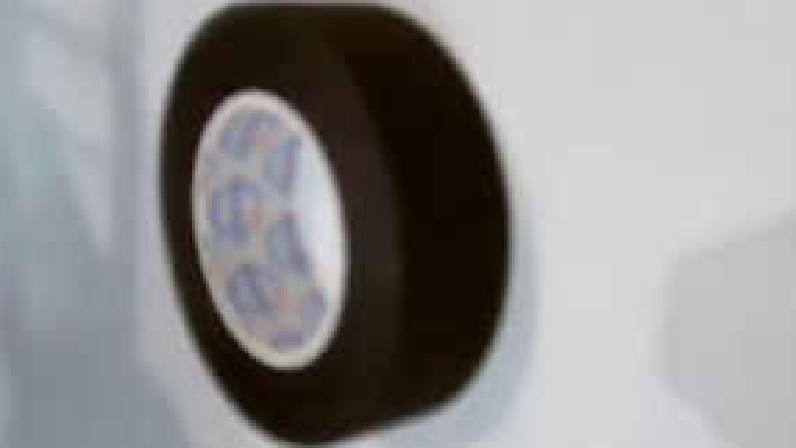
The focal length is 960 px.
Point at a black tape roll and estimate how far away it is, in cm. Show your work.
Position in the image: (335, 79)
Endpoints: (305, 4), (366, 428)
Apparent size = sqrt((366 - 305)^2 + (428 - 4)^2) = 428 px
True size: about 6.0 cm
Depth = focal length * true size / apparent size = 960 * 6.0 / 428 = 13.5 cm
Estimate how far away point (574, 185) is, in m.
0.121
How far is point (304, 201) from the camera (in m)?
0.169
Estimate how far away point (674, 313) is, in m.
0.112
